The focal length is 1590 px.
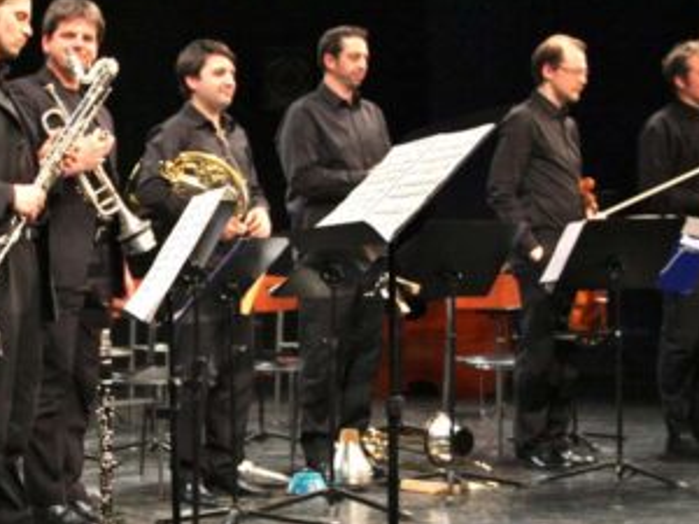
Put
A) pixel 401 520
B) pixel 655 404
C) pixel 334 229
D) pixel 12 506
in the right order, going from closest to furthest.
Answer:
pixel 334 229 → pixel 12 506 → pixel 401 520 → pixel 655 404

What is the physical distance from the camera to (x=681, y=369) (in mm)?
7637

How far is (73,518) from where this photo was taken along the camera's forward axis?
5.48 m

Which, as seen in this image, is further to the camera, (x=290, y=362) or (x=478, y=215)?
(x=478, y=215)

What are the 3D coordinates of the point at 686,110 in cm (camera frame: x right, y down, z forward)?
(156, -71, 756)

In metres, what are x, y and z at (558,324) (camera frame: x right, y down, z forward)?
(0.92, 0.28, 7.18)

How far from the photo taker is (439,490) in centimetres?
652

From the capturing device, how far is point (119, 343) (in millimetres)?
9883

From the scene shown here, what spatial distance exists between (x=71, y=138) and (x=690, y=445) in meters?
3.96

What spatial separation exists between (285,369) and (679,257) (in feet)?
6.41

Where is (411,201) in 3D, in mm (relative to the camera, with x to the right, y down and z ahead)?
(132, -130, 3441)

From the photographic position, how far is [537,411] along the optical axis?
7.30 m

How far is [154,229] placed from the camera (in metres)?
6.22

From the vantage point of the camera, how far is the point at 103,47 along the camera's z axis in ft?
32.9

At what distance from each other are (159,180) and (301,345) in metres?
1.06

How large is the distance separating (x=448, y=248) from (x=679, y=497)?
4.56 feet

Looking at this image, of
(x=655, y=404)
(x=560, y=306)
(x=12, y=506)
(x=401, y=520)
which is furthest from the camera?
(x=655, y=404)

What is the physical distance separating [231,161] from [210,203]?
6.48 ft

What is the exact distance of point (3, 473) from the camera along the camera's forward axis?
4677mm

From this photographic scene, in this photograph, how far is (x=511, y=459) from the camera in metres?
7.52

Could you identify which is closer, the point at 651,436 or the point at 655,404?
the point at 651,436

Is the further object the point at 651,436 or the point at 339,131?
the point at 651,436

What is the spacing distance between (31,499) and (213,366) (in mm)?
958
